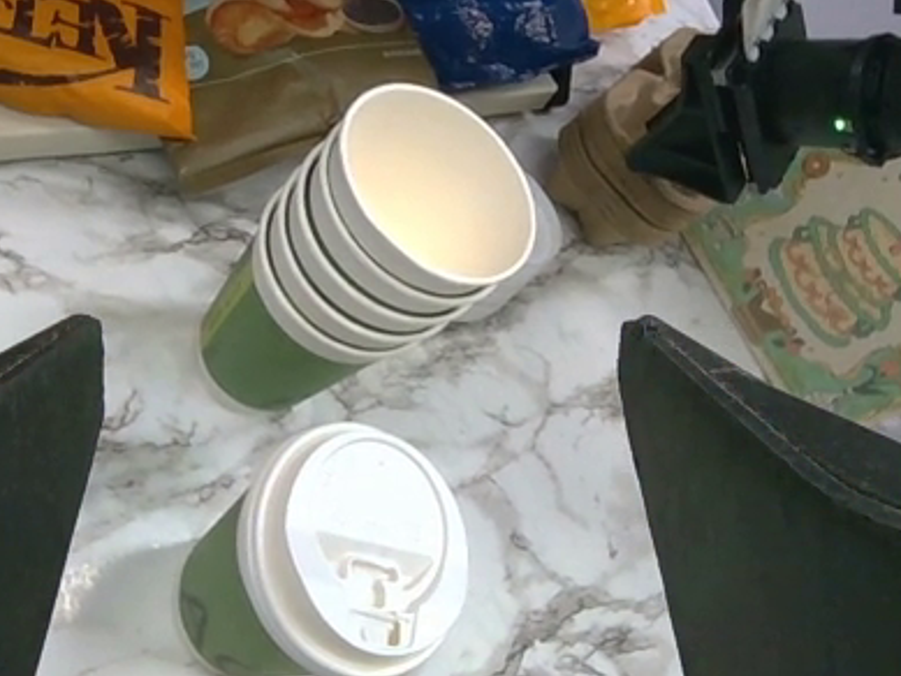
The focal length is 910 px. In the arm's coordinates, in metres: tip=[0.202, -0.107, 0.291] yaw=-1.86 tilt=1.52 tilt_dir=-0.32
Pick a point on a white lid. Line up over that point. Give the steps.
White lid: pixel (355, 570)
Going straight down, the gripper lands at: (1, 650)
Offset right in the picture ≈ 0.089 m
Offset up in the picture ≈ 0.015 m
Picture right, in the arm's axes = (cos(yaw), sin(yaw)) = (cos(-1.86), sin(-1.86)) = (-0.285, -0.958)
Picture up, in the arm's axes = (-sin(yaw), cos(yaw)) = (0.958, -0.285)
Move = offset right × picture right + offset up × picture up = 0.089 × (-0.285, -0.958) + 0.015 × (0.958, -0.285) = (-0.011, -0.090) m
Target = tip + move = (0.202, -0.107) + (-0.011, -0.090) = (0.191, -0.197) m
Distance to move = √((-0.011)² + (-0.090)²) = 0.091 m
Lined up to begin with (within 0.02 m)? 0.091 ≥ 0.02, so no
